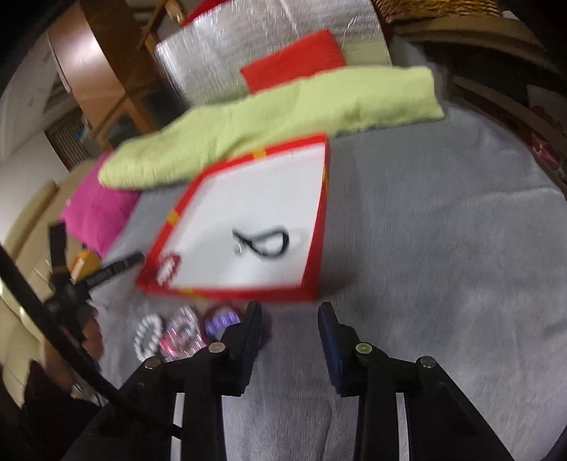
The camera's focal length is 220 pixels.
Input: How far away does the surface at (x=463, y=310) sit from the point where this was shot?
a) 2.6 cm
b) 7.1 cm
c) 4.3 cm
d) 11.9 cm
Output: d
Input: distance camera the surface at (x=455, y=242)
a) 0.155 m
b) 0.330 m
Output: a
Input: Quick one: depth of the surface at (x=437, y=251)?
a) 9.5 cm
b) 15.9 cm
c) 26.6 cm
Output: b
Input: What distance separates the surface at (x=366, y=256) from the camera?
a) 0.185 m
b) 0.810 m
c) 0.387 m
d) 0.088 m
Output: a
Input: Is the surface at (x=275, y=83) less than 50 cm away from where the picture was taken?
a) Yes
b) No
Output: b
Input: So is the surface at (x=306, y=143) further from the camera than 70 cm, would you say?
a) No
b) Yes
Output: a
